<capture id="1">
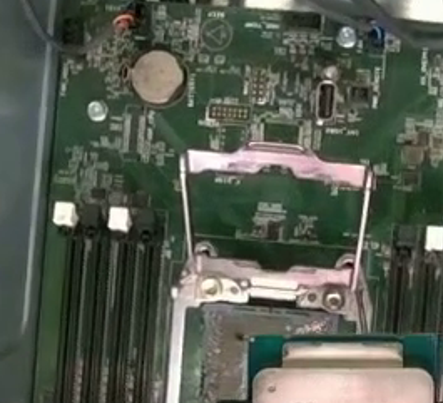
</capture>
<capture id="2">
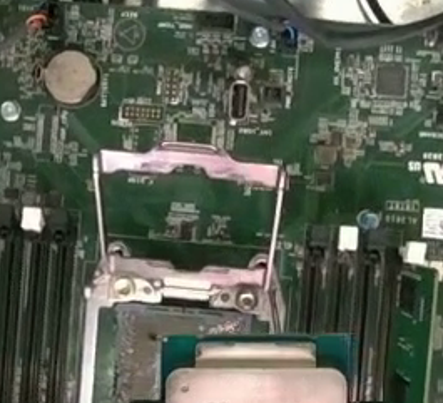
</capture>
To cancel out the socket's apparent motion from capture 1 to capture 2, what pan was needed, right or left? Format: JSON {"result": "left"}
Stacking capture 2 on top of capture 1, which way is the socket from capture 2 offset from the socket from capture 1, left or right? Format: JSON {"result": "left"}
